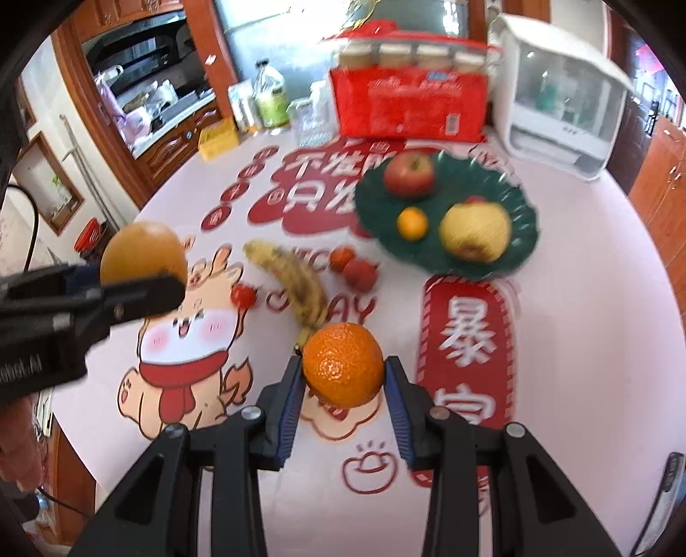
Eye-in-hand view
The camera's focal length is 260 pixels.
When the spot at (311, 241) and the spot at (331, 190) are compared by camera distance, the farther is the spot at (331, 190).
The spot at (553, 358) has a depth from the camera of 8 in.
distance from the spot at (507, 167) to the spot at (553, 358) is roughly 14 in
The camera is separated from the spot at (507, 167) by 14 in.
Measured in 3D, the distance from the spot at (468, 503) to the spot at (230, 171) is 23 in.
From the look of it, the spot at (230, 171) is 18 in from the camera.
The estimated depth of the spot at (319, 72) from the camera is 18 in.
